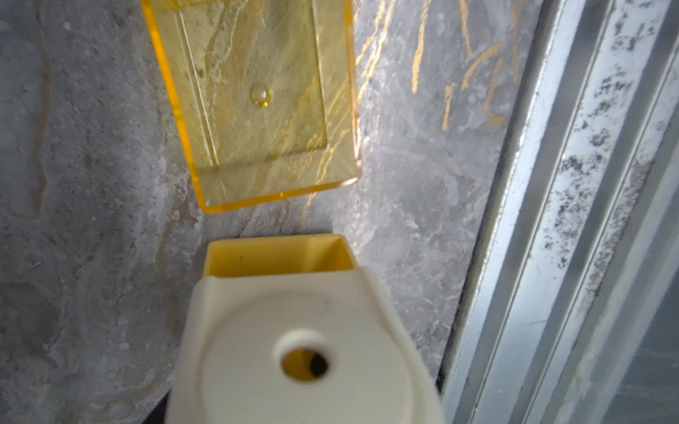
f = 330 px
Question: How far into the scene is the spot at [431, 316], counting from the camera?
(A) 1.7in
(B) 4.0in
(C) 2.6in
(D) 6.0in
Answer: D

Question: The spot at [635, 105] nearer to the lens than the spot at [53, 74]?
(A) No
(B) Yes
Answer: A

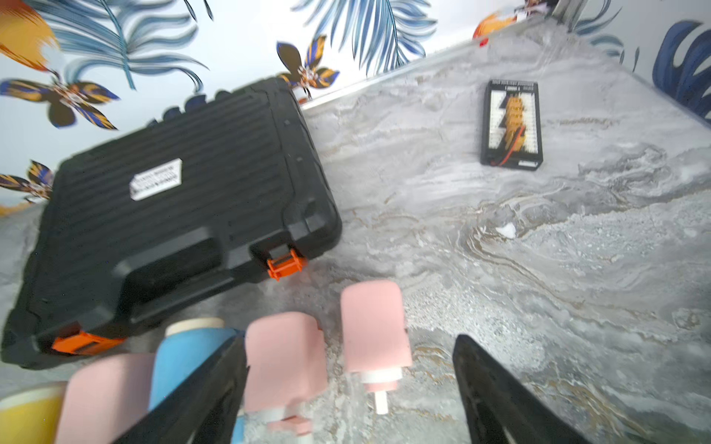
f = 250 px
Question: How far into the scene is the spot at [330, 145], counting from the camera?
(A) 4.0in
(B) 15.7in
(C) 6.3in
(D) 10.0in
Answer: B

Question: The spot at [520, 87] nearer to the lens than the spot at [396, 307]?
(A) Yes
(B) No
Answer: B

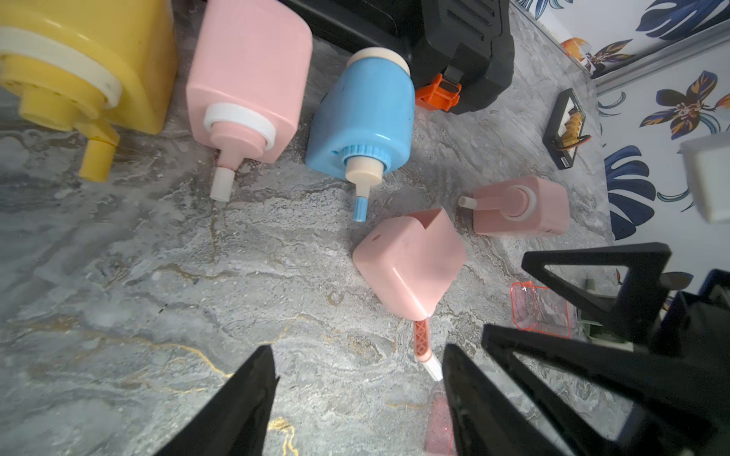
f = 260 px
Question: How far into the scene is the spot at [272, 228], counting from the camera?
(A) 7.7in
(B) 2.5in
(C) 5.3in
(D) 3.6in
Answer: A

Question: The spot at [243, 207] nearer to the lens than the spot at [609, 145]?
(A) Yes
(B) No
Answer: A

